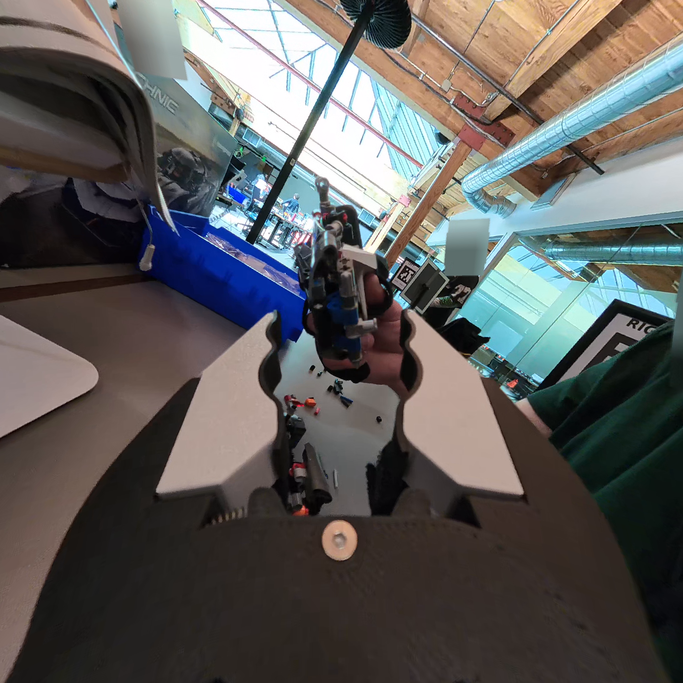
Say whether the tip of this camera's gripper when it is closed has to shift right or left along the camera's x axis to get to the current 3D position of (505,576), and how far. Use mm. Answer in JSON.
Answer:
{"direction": "right", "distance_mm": 26}

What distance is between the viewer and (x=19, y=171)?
0.17 m

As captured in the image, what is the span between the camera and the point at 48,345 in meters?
0.24

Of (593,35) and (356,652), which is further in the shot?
(593,35)

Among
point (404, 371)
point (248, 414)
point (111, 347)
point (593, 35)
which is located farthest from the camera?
point (593, 35)

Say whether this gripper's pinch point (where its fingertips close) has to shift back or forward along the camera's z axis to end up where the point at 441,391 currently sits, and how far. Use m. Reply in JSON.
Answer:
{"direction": "back", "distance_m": 0.066}

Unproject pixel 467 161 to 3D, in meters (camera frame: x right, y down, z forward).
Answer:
(2.069, -2.943, 4.689)

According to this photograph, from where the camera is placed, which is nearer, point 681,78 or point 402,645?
point 402,645

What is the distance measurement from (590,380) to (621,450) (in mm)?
129

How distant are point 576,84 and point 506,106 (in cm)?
61.0

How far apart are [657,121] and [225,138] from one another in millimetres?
4109

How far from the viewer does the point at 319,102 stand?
140.9cm

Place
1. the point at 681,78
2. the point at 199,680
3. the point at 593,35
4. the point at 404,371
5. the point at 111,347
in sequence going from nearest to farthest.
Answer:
the point at 199,680
the point at 404,371
the point at 111,347
the point at 681,78
the point at 593,35

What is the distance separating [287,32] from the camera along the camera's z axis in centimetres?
423.1

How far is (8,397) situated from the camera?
0.19m

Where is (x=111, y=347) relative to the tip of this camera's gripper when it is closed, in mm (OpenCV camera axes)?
(-232, 21, 137)

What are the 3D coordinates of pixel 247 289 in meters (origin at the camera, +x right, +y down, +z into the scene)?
(-0.153, -0.086, 0.468)

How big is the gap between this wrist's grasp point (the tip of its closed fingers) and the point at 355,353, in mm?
23

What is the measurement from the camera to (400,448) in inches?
2.78

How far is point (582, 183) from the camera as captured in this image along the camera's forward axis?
3.24 meters

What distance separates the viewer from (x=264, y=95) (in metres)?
4.93

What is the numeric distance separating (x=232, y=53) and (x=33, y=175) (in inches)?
256.84

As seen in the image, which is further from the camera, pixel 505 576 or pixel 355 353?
pixel 355 353

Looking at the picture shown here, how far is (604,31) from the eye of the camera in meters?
2.31

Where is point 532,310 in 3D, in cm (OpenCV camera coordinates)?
(253.7, -40.8, 380.2)

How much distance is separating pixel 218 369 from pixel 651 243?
4317 millimetres

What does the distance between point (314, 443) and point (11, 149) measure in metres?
0.32
